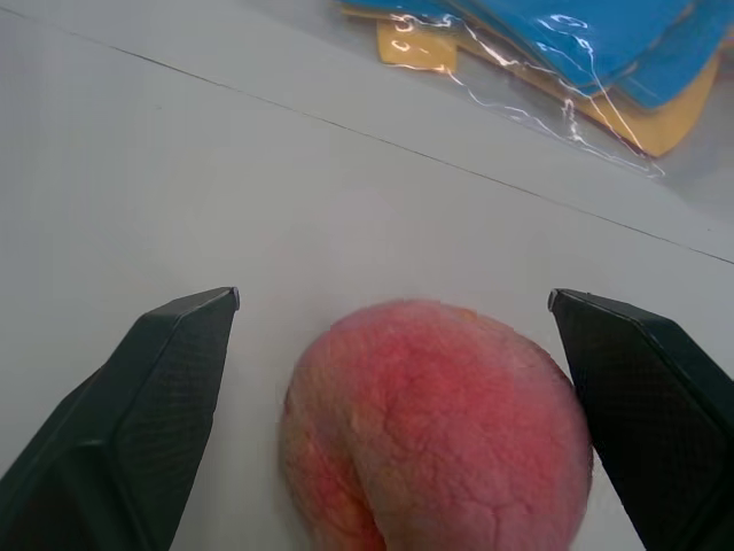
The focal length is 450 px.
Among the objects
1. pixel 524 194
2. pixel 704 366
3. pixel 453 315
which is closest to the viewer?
pixel 704 366

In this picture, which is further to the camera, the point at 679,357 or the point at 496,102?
the point at 496,102

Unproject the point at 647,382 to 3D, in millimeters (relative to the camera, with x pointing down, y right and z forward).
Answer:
(16, 42, 66)

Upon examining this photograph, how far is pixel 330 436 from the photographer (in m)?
0.08

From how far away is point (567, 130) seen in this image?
0.20 m

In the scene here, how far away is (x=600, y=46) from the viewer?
20.4 cm

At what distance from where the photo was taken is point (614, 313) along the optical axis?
0.07m

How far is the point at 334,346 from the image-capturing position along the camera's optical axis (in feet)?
0.28

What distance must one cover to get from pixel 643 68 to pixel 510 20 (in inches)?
2.66

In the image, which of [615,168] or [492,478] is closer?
[492,478]

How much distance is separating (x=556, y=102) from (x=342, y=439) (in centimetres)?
18.6

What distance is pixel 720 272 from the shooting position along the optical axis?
17.3cm

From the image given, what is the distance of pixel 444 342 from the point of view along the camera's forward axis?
79 millimetres

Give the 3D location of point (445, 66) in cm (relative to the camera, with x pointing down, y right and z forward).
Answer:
(-9.2, 3.7, 19.8)

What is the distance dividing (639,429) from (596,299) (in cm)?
2.5

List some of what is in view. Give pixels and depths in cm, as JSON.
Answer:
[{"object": "pink peach", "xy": [436, 425], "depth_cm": 6.7}]

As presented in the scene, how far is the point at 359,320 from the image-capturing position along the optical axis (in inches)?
3.53
